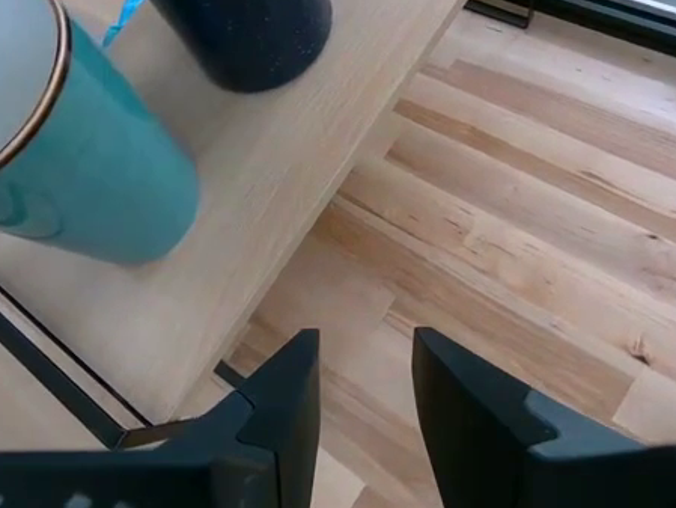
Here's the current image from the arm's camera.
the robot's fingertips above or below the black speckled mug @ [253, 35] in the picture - below
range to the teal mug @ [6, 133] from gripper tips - 14.4 cm
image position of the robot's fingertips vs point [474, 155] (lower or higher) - lower
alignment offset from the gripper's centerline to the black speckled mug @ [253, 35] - left: 4.7 cm and up: 7.7 cm
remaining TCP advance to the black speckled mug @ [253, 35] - 16.9 cm
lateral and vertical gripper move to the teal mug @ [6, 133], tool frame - left: 11.8 cm and up: 4.0 cm
